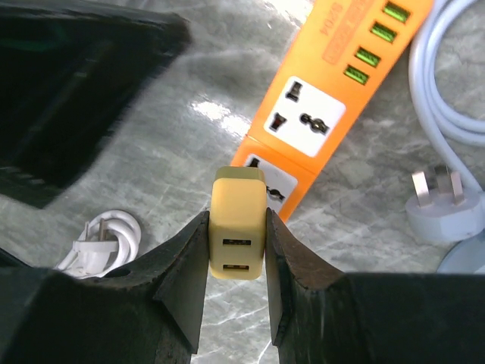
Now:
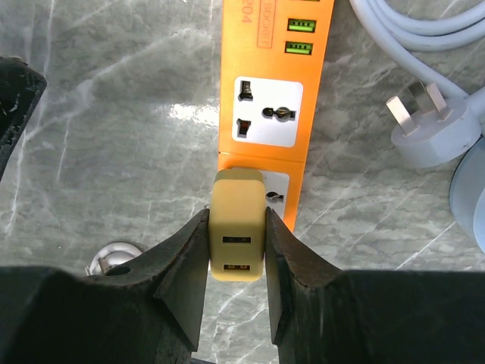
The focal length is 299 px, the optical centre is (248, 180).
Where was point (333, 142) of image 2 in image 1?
[352, 190]
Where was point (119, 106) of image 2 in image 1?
[175, 93]
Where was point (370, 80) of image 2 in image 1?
[403, 148]
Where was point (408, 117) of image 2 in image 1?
[426, 191]
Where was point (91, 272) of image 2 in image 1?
[89, 228]
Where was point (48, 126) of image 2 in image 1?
hidden
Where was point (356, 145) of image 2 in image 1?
[371, 199]
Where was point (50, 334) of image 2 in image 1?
on the gripper
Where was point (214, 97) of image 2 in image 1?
hidden
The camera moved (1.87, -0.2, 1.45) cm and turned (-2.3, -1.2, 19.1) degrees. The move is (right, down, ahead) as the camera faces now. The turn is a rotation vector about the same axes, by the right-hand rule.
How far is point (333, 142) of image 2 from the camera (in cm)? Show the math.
Match in image 1: (352, 190)
Lens distortion: small
Without the rotation = (352, 190) rotated by (2.3, 1.2, -19.1) degrees = (355, 142)
Parallax in x = 355 - 333 = 22 px
Pixels from centre = 355 - 248 = 107 px
Depth = (focal length * move right - pixels from centre * move ahead) / parallax = (299 * 1.87 - 107 * 1.45) / 22 = (559.13 - 155.15) / 22 = 403.98 / 22 = 18.4 cm
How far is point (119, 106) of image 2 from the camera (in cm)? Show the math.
Match in image 1: (175, 93)
Lens distortion: small
Without the rotation = (175, 93) rotated by (2.3, 1.2, -19.1) degrees = (154, 109)
Parallax in x = 154 - 119 = 35 px
Pixels from centre = 154 - 248 = -94 px
Depth = (focal length * move right - pixels from centre * move ahead) / parallax = (299 * 1.87 - (-94) * 1.45) / 35 = (559.13 - (-136.3)) / 35 = 695.43 / 35 = 19.9 cm
